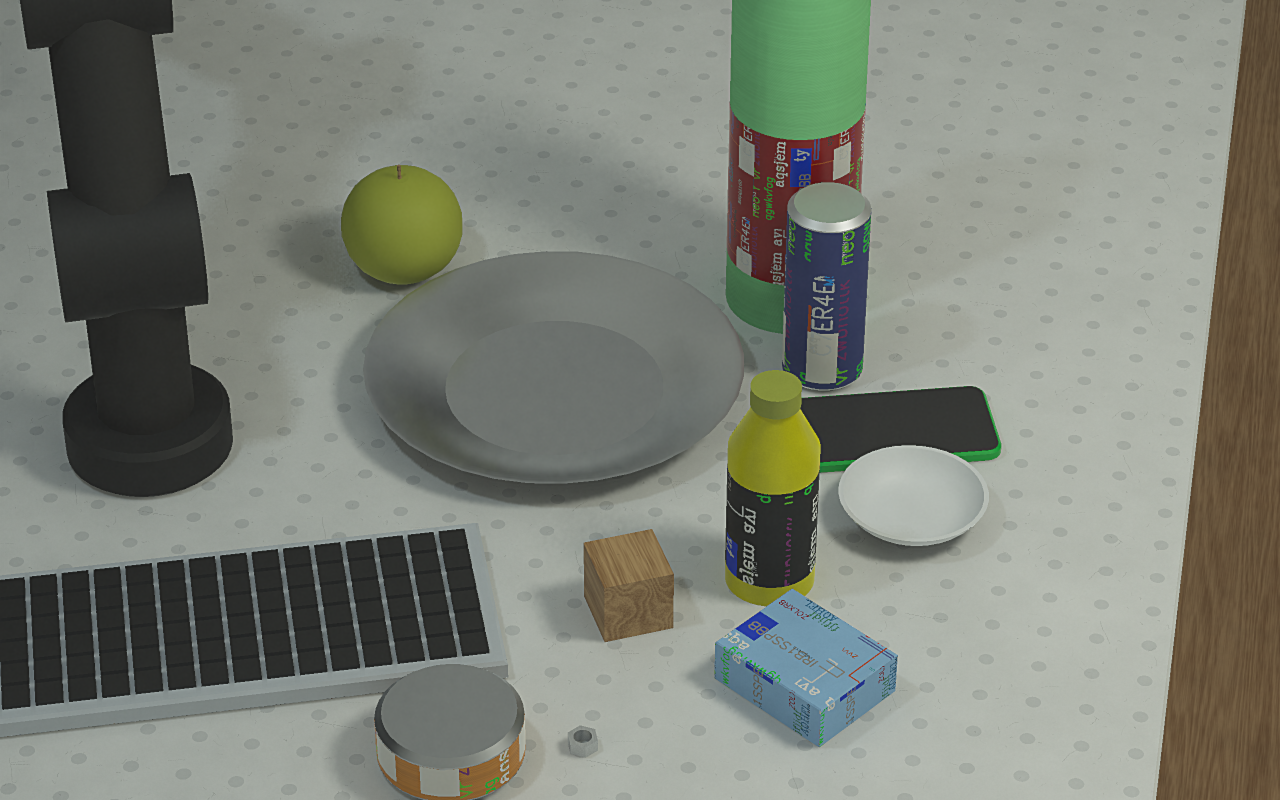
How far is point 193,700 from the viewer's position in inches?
75.83

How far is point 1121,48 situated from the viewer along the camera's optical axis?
2.503 m

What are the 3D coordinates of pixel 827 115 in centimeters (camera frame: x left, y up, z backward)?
(-11.9, 18.1, -212.0)

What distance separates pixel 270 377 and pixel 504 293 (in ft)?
0.555

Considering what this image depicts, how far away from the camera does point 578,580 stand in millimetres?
2028

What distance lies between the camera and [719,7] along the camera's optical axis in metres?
2.548

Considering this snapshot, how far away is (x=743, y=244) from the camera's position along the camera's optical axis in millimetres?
2197

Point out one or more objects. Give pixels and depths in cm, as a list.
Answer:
- can (450, 733): 187.2 cm
- cube (628, 585): 196.2 cm

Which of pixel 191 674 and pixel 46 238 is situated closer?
pixel 191 674

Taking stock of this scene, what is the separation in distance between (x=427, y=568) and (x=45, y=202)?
501mm

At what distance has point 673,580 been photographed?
1970 millimetres

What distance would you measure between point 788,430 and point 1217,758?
137.1 cm

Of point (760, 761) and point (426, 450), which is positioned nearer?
point (760, 761)

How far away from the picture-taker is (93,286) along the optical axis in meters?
1.994

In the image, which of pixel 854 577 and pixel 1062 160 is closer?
pixel 854 577

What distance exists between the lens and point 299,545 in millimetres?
2031

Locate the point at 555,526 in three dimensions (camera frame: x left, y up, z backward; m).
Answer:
(0.052, -0.078, -2.067)

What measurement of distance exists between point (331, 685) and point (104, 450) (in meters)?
0.244
